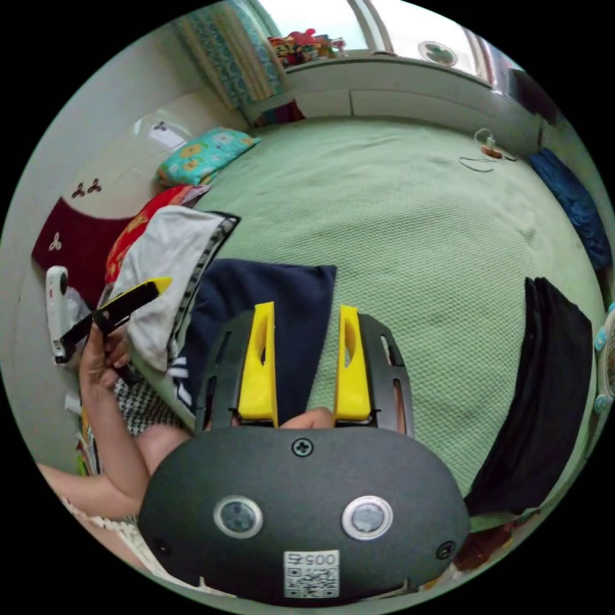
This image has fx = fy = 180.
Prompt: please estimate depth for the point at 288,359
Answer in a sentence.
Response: I'd estimate 0.24 m.

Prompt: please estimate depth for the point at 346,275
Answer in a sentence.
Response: I'd estimate 0.27 m.

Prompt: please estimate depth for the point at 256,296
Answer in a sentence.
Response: I'd estimate 0.27 m.

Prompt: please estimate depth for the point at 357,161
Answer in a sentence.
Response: I'd estimate 0.41 m.

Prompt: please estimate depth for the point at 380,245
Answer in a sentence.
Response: I'd estimate 0.27 m.

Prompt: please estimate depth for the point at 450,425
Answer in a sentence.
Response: I'd estimate 0.15 m.

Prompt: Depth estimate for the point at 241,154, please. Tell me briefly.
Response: 0.71 m.

